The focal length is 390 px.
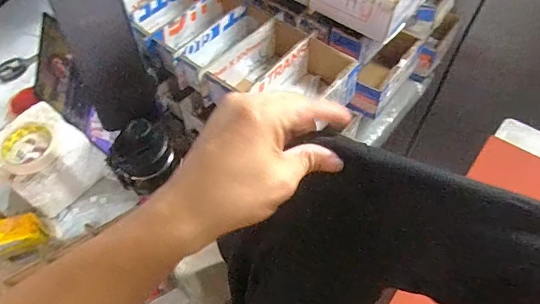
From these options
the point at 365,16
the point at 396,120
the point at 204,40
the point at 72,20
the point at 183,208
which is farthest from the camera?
the point at 396,120

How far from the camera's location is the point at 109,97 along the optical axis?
0.595 m

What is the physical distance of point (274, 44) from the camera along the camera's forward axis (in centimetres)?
65.5

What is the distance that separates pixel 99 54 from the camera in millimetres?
529

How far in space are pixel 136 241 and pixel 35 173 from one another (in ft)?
1.585

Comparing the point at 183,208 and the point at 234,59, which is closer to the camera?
the point at 183,208

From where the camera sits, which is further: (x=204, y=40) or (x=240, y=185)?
(x=204, y=40)

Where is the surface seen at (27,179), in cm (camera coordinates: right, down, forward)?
(-39.0, 4.3, 62.0)

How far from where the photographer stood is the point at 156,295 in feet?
1.797

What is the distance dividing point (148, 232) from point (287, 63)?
15.59 inches

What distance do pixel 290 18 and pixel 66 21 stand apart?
1.092 ft

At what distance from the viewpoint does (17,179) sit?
620 mm

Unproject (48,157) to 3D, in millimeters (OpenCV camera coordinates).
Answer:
(-362, 9, 630)

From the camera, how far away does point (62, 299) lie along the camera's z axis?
0.238m

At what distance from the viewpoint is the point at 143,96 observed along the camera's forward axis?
63.5 cm

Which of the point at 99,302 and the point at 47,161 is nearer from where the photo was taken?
the point at 99,302

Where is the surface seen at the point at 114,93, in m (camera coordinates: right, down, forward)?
(-0.241, -0.090, 0.596)

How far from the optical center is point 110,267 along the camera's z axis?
24.1 centimetres

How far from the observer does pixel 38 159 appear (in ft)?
2.053

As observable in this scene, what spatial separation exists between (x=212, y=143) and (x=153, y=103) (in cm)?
45.5

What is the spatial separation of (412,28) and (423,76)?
117 mm

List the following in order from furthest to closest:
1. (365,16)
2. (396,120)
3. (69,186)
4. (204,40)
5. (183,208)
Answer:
(396,120) > (69,186) > (204,40) > (365,16) > (183,208)
